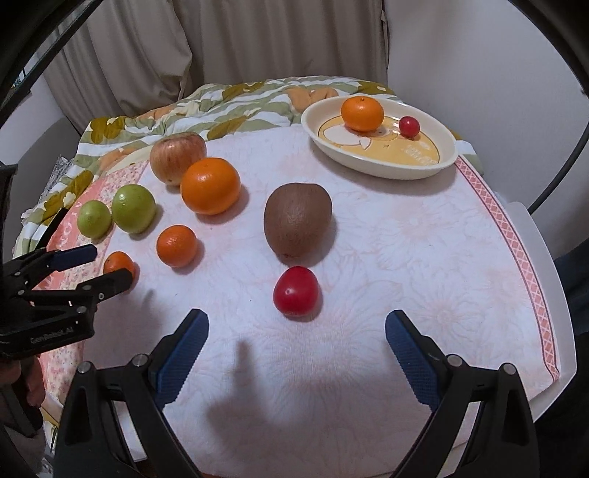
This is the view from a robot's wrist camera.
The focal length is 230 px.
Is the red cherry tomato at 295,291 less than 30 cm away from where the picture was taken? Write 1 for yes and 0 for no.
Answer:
1
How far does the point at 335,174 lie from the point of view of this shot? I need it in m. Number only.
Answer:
0.230
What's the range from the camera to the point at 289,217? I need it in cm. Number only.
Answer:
15.7
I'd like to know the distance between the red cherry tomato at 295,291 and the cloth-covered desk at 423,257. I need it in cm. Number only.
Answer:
11.3
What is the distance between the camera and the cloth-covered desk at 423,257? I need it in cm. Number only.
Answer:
16.8
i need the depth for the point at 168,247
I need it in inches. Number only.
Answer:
6.4
